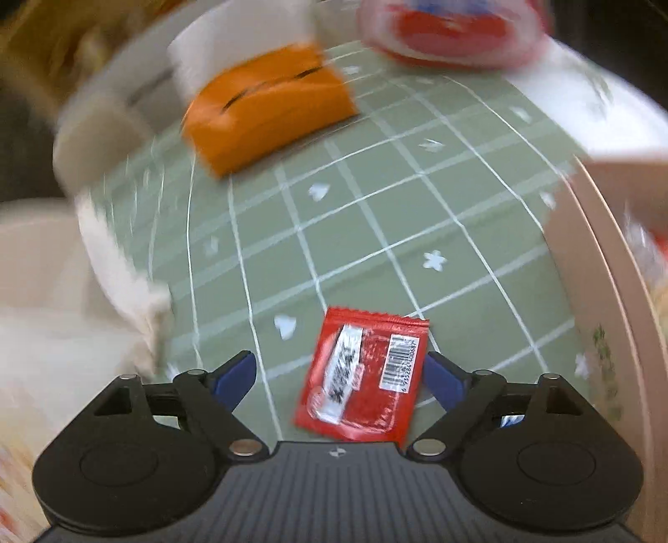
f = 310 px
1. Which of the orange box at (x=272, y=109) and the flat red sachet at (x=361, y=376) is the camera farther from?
Looks like the orange box.
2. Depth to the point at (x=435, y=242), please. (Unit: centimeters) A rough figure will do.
Depth: 19 centimeters.
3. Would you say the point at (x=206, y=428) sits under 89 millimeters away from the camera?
Yes.
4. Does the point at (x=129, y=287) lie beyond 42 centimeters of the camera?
No.
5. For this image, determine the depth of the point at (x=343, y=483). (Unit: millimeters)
Looks like 46 millimeters.
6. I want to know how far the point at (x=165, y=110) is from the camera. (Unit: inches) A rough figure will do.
Its depth is about 35 inches.
